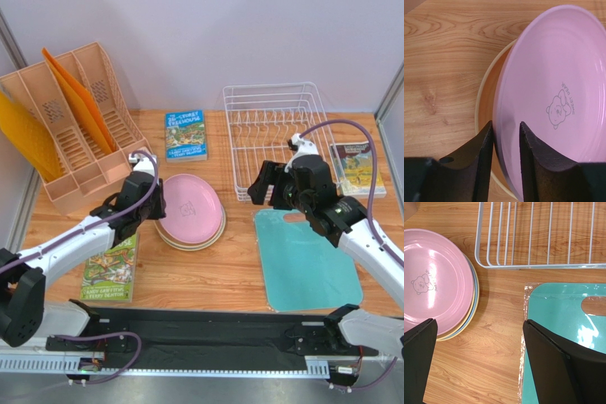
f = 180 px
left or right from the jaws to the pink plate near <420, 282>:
left
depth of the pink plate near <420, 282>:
355mm
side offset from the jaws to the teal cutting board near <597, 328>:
right: 186mm
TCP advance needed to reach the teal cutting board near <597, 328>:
67mm
